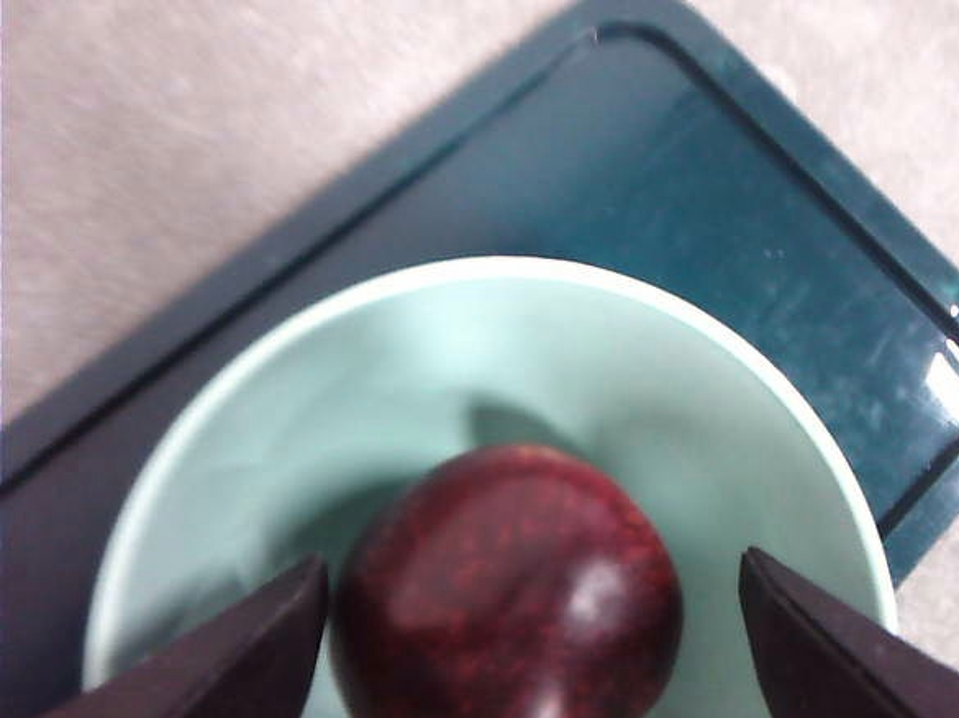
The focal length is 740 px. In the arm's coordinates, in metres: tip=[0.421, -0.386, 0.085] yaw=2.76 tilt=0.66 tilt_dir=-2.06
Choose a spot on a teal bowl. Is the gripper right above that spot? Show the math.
Teal bowl: at (423, 364)
Spot straight below the gripper: (543, 573)
Gap right in the picture ≈ -0.022 m
Gap up in the picture ≈ 0.041 m
Picture right, in the arm's axes = (cos(yaw), sin(yaw)) = (cos(2.76), sin(2.76)) = (-0.928, 0.372)
Picture up, in the arm's axes = (-sin(yaw), cos(yaw)) = (-0.372, -0.928)
Move = gap right · picture right + gap up · picture up = -0.022 · (-0.928, 0.372) + 0.041 · (-0.372, -0.928) = (0.005, -0.046) m
Goal = tip + move = (0.421, -0.386) + (0.005, -0.046) = (0.426, -0.432) m
Length of the move = √(0.005² + (-0.046)²) = 0.046 m
Lined up (within 0.02 m)? 0.046 ≥ 0.02, so no
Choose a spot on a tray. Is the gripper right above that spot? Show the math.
Tray: at (625, 146)
Spot straight below the gripper: (543, 573)
Gap right in the picture ≈ 0.027 m
Gap up in the picture ≈ 0.112 m
Picture right, in the arm's axes = (cos(yaw), sin(yaw)) = (cos(2.76), sin(2.76)) = (-0.928, 0.372)
Picture up, in the arm's axes = (-sin(yaw), cos(yaw)) = (-0.372, -0.928)
Move = gap right · picture right + gap up · picture up = 0.027 · (-0.928, 0.372) + 0.112 · (-0.372, -0.928) = (-0.067, -0.094) m
Goal = tip + move = (0.421, -0.386) + (-0.067, -0.094) = (0.354, -0.480) m
Length of the move = √((-0.067)² + (-0.094)²) = 0.115 m
Lined up (within 0.02 m)? 0.115 ≥ 0.02, so no
